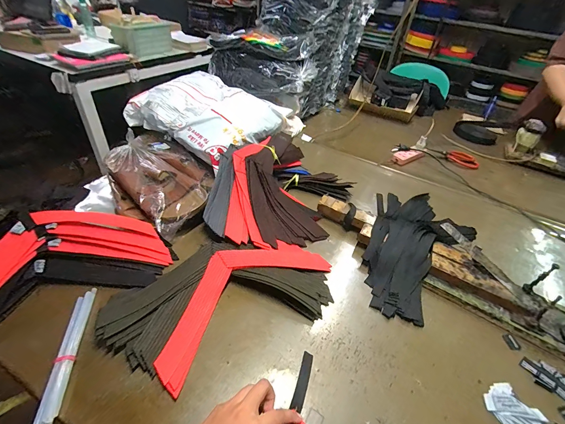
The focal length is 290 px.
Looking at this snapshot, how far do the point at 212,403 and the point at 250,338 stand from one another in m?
0.098

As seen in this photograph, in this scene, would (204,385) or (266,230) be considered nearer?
(204,385)

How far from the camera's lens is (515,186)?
103.8 cm

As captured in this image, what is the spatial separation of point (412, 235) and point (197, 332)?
431 mm

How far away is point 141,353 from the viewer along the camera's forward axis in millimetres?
413

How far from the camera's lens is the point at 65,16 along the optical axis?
1586mm

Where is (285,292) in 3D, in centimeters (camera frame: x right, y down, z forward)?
(0.6, 14.4, 51.6)

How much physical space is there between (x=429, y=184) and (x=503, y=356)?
496mm

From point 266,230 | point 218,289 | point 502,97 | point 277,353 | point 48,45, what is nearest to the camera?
point 277,353

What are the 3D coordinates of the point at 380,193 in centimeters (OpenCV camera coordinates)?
(26.5, -5.0, 77.5)

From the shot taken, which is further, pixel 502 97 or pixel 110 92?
pixel 502 97

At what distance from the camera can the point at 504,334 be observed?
0.496 meters

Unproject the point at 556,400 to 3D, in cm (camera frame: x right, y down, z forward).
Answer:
(40.6, 27.9, 42.7)

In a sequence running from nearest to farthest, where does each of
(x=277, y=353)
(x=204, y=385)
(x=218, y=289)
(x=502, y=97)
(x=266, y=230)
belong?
1. (x=204, y=385)
2. (x=277, y=353)
3. (x=218, y=289)
4. (x=266, y=230)
5. (x=502, y=97)

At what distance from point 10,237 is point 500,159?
1388 millimetres

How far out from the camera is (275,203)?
2.000 ft

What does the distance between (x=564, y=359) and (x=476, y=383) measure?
0.167m

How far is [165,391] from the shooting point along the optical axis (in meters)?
0.385

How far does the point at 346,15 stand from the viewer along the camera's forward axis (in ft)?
3.425

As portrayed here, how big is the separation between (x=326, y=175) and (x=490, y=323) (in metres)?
0.471

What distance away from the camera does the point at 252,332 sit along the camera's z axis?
0.459 metres

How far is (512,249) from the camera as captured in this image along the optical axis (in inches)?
26.78
